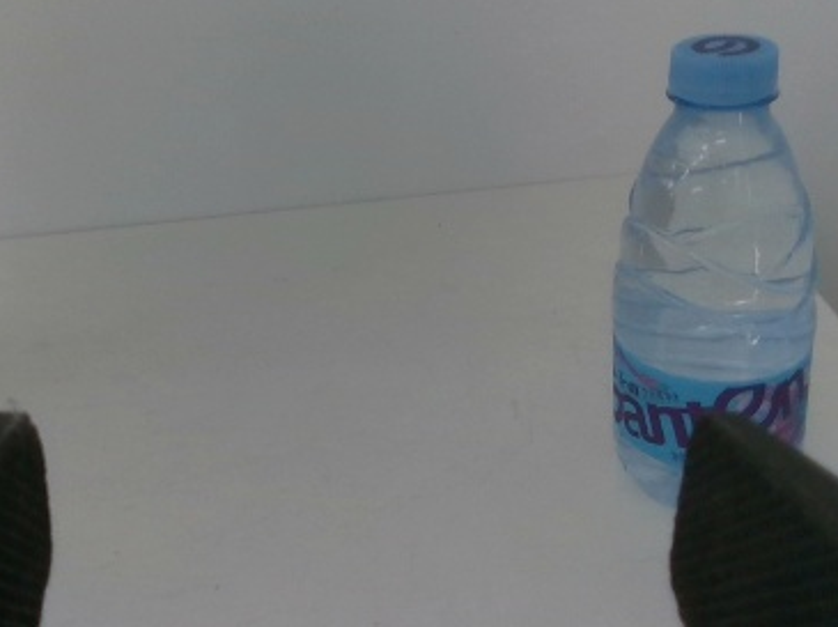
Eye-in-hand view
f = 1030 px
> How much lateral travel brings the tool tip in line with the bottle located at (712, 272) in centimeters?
right by 12.5 cm
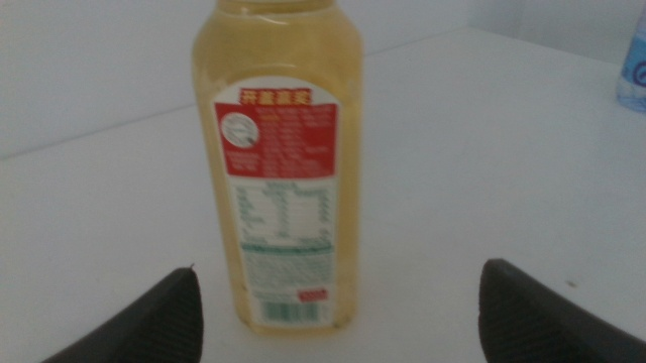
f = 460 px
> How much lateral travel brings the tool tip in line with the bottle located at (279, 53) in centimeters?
left by 1.8 cm
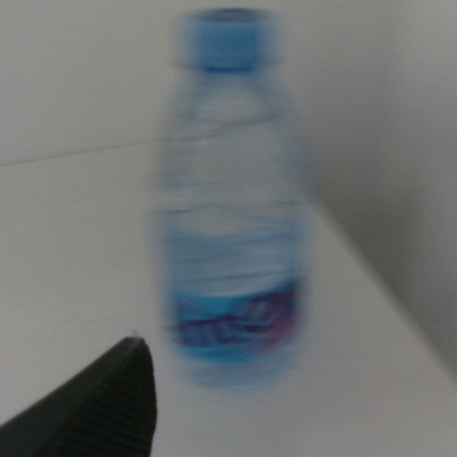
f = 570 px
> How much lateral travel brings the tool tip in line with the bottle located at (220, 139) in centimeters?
left by 3.7 cm
